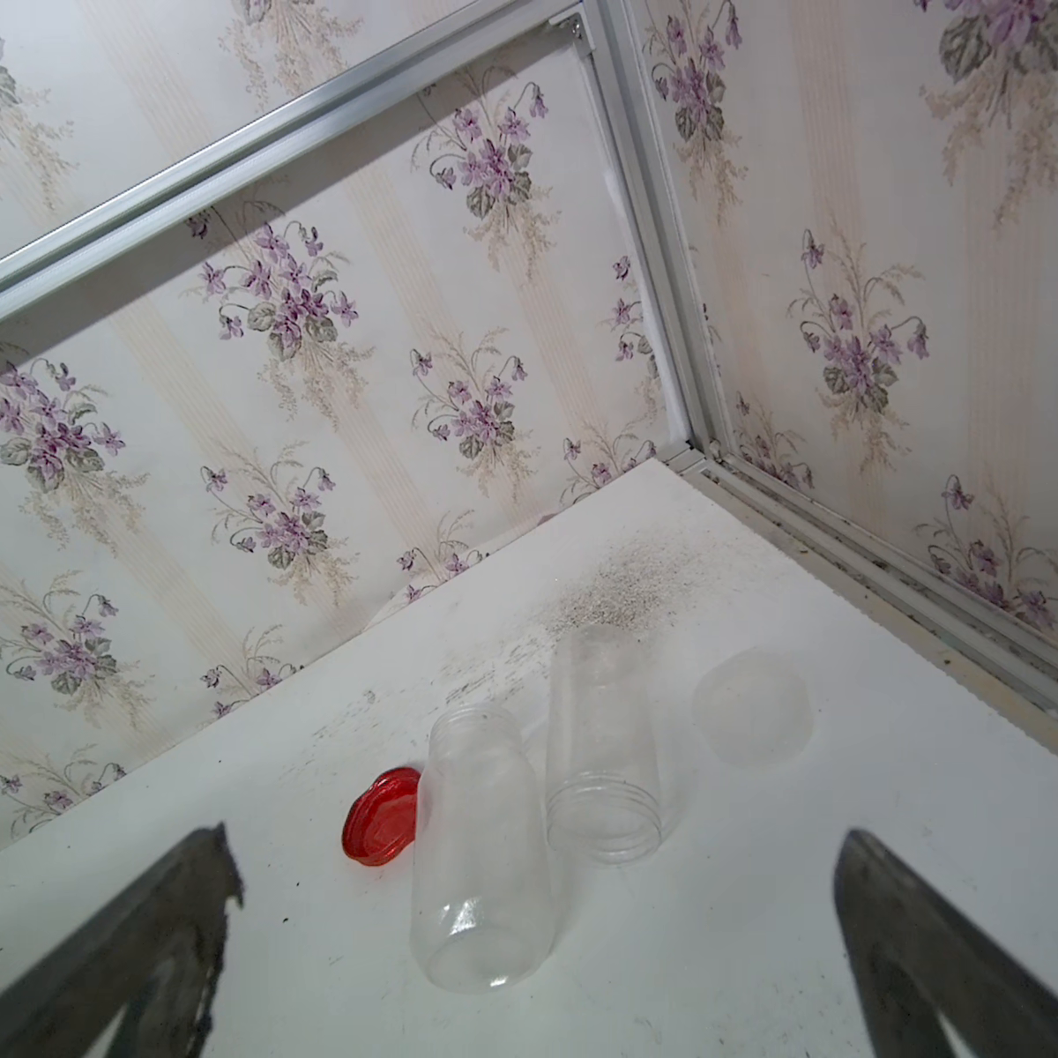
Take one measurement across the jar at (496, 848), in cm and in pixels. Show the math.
True span ≈ 7.0 cm
Endpoints: (414, 848), (546, 848)
Span in pixels = 546 − 414 = 132 px
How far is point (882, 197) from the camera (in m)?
0.35
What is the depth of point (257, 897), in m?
0.42
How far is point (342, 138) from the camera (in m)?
0.48
